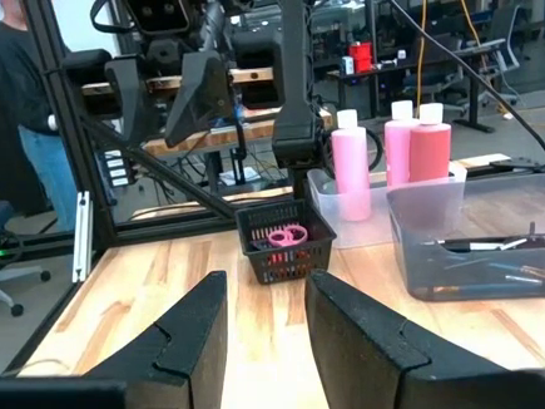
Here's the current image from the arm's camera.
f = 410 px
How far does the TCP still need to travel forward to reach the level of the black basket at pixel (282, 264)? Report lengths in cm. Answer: About 35.0cm.
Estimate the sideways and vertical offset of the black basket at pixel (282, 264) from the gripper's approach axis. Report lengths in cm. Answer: Move the gripper 4.6cm right and 16.1cm down.
